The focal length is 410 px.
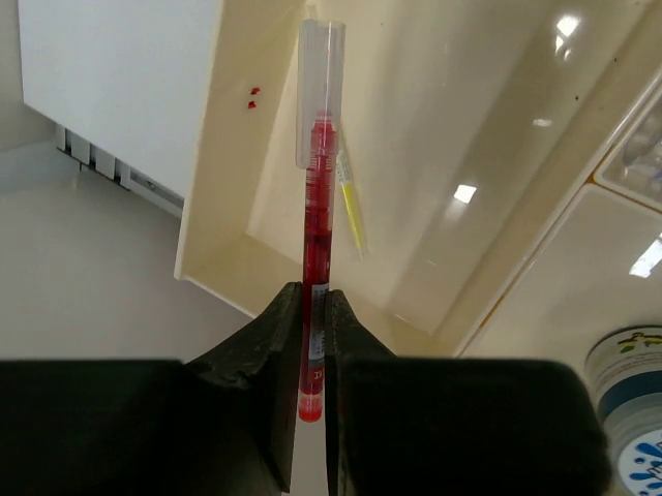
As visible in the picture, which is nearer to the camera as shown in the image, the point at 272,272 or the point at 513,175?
the point at 513,175

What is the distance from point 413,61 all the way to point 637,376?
7.82 inches

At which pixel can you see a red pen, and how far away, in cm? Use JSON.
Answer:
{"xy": [314, 226], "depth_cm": 13.4}

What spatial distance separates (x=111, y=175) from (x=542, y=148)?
349 millimetres

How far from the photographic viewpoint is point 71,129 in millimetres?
338

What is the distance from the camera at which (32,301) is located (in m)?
0.263

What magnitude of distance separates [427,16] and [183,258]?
189mm

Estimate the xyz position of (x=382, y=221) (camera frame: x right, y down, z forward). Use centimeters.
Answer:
(3.3, -1.9, 26.2)

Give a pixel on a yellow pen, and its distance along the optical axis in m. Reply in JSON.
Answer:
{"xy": [353, 206], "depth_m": 0.264}

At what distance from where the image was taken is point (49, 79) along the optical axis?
324mm

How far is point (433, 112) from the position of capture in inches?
8.81

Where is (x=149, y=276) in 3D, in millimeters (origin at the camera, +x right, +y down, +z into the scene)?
(-141, 19, 315)

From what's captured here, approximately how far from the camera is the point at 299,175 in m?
0.272

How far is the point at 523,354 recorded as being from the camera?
264mm

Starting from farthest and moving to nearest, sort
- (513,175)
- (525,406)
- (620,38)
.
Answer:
(513,175) > (620,38) > (525,406)

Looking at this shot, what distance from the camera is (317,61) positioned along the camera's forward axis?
0.436 ft

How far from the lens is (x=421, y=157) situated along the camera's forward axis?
236 millimetres

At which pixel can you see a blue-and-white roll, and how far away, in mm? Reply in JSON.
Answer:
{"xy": [631, 393], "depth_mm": 196}

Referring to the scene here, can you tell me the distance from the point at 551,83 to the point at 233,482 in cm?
21.9

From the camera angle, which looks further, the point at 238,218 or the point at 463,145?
the point at 238,218
